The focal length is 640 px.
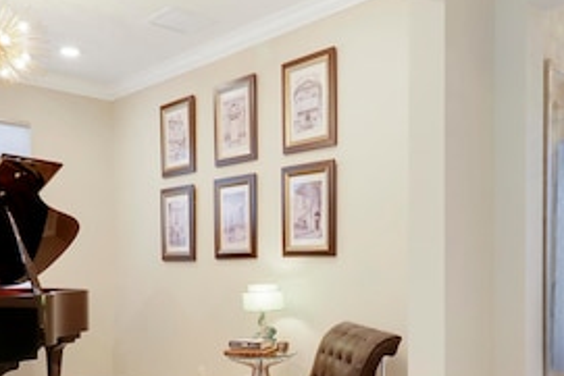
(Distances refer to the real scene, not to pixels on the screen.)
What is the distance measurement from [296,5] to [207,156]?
1.46 m

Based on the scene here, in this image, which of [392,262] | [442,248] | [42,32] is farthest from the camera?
[42,32]

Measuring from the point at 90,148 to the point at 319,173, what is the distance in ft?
9.42

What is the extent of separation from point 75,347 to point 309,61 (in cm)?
345

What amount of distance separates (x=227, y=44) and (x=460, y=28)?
7.85ft

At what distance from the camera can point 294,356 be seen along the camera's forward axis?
4330mm

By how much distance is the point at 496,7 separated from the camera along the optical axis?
3.47 m

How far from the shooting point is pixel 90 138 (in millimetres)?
6357

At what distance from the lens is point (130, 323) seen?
606 cm

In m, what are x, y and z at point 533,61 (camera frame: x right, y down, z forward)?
(1.27, -0.62, 3.37)

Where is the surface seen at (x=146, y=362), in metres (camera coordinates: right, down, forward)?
(-1.26, 1.63, 5.79)

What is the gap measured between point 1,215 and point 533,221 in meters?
3.22

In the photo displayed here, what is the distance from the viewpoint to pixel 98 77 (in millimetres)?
6258

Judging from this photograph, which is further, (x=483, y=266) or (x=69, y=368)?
(x=69, y=368)

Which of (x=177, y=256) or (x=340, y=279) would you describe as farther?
(x=177, y=256)

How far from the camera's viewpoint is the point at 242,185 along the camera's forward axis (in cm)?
502

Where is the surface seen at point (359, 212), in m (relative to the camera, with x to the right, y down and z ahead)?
(0.49, 0.18, 4.15)

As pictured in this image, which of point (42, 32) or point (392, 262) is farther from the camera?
point (42, 32)

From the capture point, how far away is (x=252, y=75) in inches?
198

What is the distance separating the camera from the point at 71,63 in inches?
229

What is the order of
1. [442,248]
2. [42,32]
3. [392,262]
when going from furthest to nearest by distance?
1. [42,32]
2. [392,262]
3. [442,248]

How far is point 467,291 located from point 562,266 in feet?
3.33

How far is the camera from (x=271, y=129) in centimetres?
484
